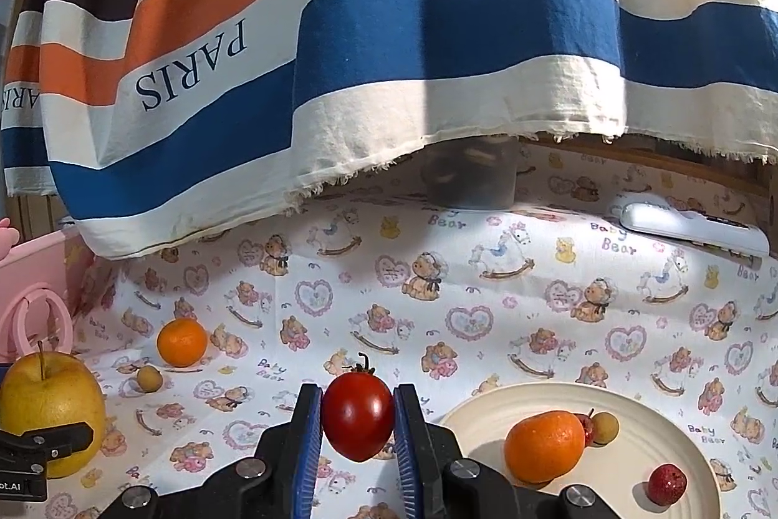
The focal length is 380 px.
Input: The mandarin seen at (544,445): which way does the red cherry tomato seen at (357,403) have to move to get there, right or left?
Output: right
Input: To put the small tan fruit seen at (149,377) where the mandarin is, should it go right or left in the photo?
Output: right
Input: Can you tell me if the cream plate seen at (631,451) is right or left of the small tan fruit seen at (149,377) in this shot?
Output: right
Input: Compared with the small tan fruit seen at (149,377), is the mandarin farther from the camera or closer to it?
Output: closer
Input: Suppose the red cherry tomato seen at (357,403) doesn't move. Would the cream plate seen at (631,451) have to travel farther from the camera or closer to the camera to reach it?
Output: closer
